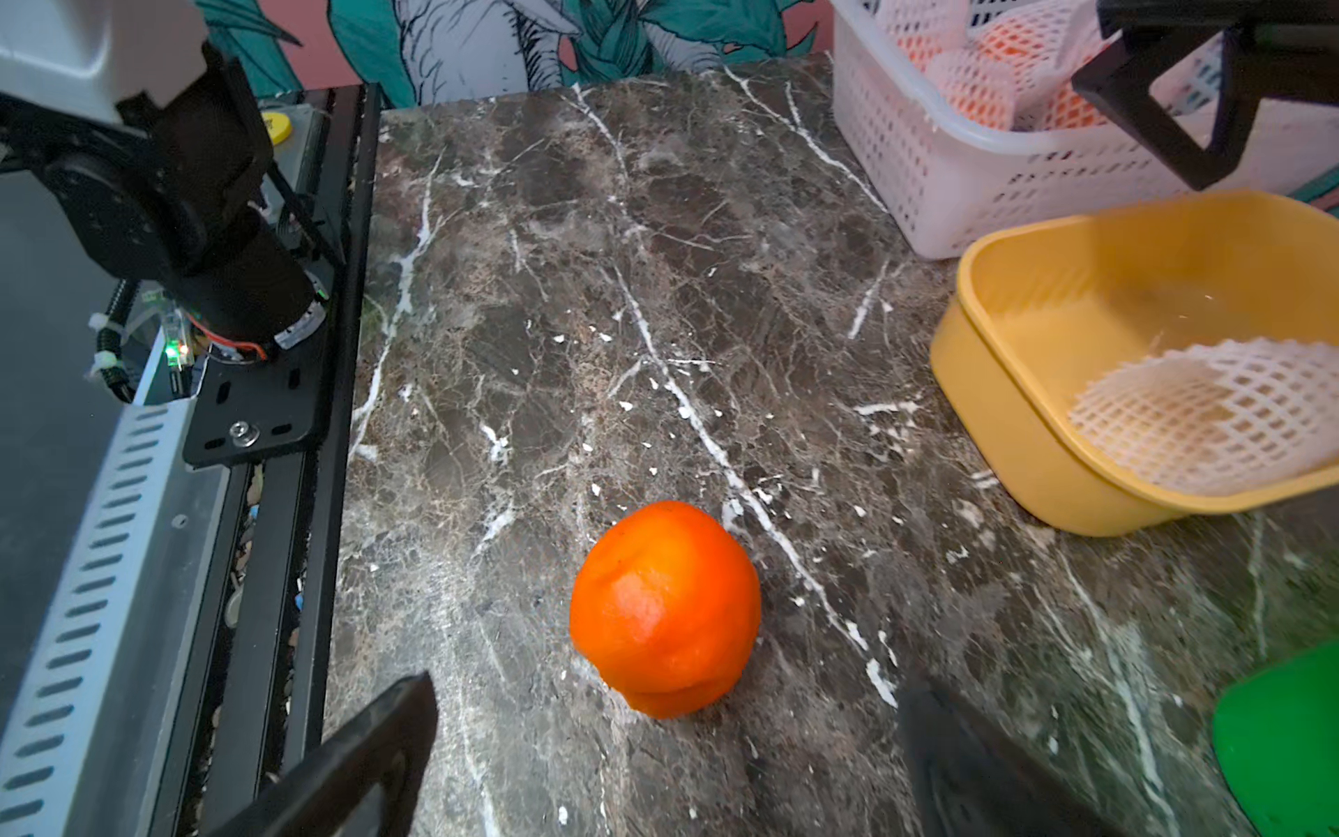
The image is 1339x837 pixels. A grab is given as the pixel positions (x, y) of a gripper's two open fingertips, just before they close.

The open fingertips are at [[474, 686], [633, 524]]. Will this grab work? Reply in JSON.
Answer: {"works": false, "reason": "finger_hits_object"}

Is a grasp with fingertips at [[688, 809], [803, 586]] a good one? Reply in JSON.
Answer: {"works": false, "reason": "slips"}

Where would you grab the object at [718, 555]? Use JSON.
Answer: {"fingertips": [[557, 604], [775, 612]]}

